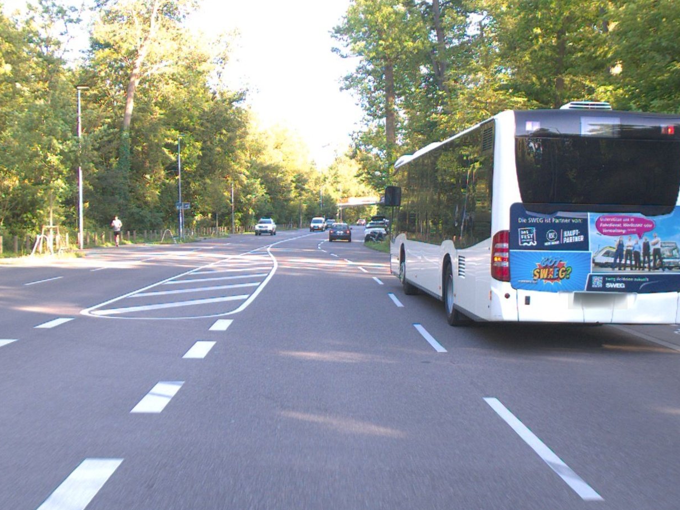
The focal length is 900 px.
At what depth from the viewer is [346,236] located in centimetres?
6875

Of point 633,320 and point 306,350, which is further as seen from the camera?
point 306,350

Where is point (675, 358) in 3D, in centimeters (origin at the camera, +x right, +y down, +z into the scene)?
(407, 119, 1101)

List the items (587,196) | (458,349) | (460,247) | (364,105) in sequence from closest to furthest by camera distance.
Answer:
(587,196) → (458,349) → (460,247) → (364,105)

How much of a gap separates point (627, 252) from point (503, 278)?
1411mm

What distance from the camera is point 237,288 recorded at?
2209 centimetres

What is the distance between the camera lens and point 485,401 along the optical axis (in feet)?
27.6

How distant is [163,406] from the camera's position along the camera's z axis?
787 centimetres

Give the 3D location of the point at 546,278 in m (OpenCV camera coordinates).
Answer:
(2.33, 0.25, 10.18)

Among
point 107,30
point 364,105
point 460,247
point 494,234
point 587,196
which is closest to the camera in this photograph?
point 587,196

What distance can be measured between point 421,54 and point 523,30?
747cm

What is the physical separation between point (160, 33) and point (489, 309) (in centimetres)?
7138

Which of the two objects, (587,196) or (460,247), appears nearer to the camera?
(587,196)

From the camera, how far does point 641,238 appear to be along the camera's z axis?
1019 centimetres

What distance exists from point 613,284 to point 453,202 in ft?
14.3

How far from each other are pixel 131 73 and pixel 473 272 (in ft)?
226

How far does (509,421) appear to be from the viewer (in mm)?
7423

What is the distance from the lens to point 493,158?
36.9ft

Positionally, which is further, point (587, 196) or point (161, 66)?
point (161, 66)

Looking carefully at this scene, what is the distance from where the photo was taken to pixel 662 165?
10.2 m

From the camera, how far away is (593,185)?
1023cm

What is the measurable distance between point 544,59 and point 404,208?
29.2 meters

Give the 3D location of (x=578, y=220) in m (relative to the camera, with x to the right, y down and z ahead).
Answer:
(2.68, -0.37, 10.15)
